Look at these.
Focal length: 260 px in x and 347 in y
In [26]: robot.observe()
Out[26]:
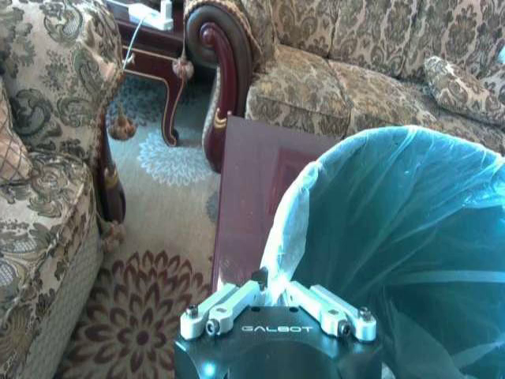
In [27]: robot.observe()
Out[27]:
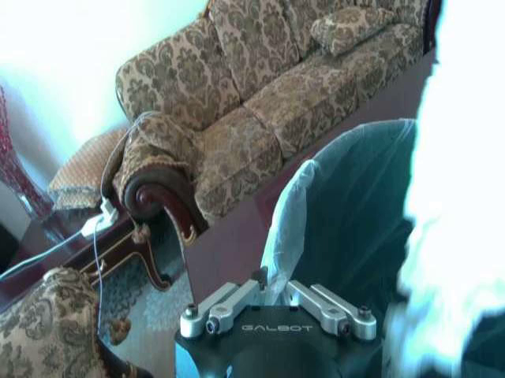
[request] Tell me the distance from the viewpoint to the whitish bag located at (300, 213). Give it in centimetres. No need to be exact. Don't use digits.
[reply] Eighteen centimetres.
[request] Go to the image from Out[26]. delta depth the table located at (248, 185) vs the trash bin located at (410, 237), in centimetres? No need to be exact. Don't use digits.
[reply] Forty-five centimetres.
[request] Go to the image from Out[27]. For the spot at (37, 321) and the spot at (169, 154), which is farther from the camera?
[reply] The spot at (169, 154).
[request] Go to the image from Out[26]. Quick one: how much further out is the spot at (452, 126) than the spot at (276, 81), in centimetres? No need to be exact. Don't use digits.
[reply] Twenty centimetres.
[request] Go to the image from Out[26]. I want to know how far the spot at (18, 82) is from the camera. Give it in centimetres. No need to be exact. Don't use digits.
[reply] Sixty-six centimetres.
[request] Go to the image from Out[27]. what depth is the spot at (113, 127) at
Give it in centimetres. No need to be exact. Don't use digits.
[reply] Two hundred centimetres.
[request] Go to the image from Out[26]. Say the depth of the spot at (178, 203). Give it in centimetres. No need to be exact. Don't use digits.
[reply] One hundred twenty-nine centimetres.
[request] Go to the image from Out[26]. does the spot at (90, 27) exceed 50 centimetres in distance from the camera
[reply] Yes.
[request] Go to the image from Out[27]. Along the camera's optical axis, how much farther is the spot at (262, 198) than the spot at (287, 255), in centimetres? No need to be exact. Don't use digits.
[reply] Eighty-eight centimetres.
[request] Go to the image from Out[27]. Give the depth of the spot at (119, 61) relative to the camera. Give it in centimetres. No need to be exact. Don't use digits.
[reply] One hundred eighty-eight centimetres.
